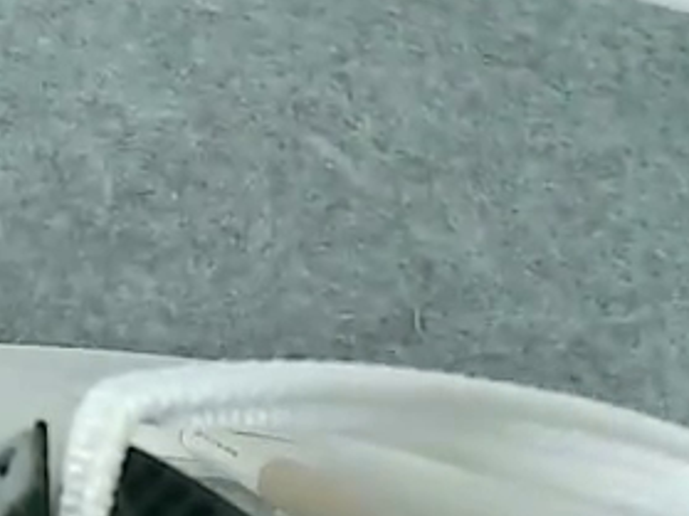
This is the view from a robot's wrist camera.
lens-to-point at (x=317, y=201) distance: 0.406 meters
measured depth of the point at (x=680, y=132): 0.475 meters
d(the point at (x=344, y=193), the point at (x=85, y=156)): 0.094 meters
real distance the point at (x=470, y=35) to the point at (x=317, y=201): 0.105 meters
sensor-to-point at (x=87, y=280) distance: 0.364 meters
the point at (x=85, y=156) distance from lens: 0.386 meters
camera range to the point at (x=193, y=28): 0.424 meters
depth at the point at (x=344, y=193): 0.410 meters
